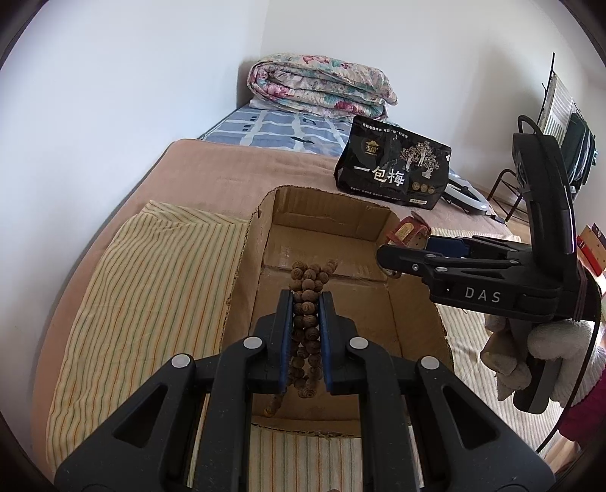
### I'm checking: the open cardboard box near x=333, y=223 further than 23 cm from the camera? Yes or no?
yes

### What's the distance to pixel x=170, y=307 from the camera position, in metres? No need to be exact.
0.20 m

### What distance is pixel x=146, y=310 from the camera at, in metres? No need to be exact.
0.19 m

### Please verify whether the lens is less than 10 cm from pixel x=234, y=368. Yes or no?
yes

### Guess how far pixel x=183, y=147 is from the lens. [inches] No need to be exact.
18 in

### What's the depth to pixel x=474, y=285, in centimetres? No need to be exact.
10 cm

